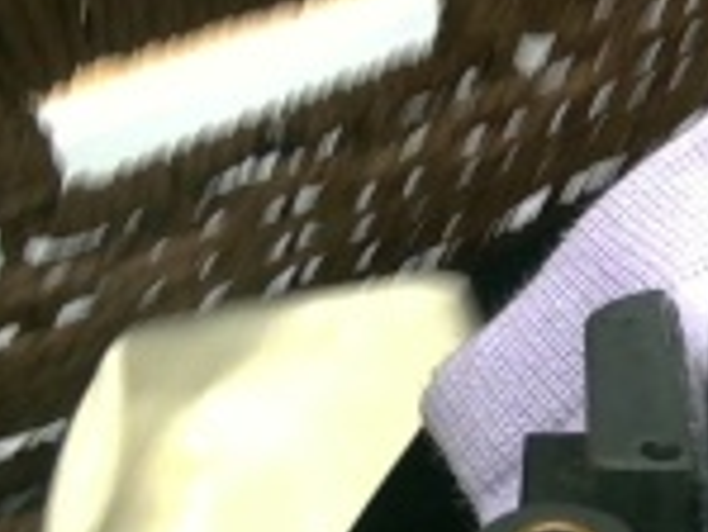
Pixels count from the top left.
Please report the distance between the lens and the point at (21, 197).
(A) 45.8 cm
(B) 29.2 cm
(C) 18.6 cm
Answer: (C) 18.6 cm
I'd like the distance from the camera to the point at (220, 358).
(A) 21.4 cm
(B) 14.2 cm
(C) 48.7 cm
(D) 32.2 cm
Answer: (A) 21.4 cm
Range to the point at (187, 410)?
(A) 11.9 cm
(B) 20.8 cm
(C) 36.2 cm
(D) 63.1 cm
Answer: (B) 20.8 cm
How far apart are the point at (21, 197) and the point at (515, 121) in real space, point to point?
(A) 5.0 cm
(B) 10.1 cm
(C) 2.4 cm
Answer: (B) 10.1 cm
